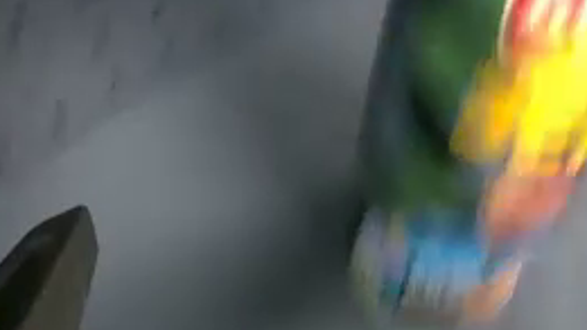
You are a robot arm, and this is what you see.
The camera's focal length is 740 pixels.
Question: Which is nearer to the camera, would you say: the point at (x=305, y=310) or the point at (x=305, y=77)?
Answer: the point at (x=305, y=310)

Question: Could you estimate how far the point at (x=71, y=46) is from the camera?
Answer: 28.1 centimeters

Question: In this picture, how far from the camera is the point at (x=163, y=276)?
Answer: 27.1 centimeters

